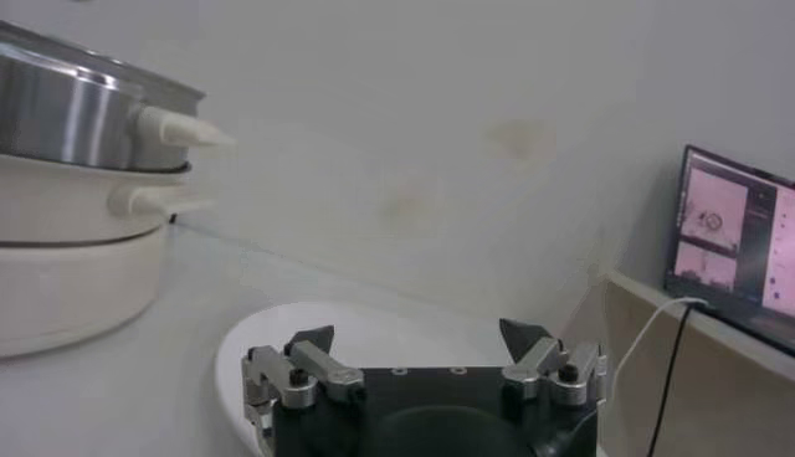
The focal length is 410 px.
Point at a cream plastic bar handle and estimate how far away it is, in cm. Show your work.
Location: (180, 131)
Edges: (139, 119), (231, 145)
Apparent span = √((231 - 139)² + (145 - 119)²) = 96 px
Actual span ≈ 7.7 cm
Distance = focal length × actual span / apparent span = 410 × 7.7 / 96 = 32.9 cm
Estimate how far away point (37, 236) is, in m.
0.269
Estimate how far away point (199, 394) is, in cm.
32.5
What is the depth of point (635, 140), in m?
0.727
